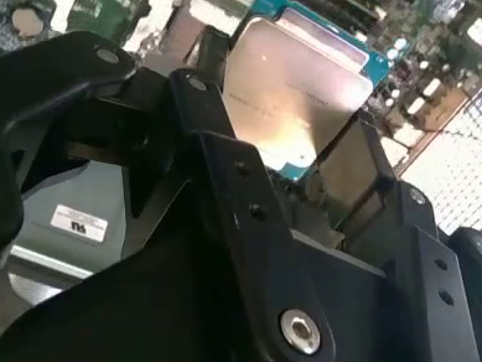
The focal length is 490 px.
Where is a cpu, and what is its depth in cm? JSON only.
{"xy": [288, 93], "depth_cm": 13.8}
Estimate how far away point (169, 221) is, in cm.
8.9
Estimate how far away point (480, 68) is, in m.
0.326
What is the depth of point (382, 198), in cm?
12.1
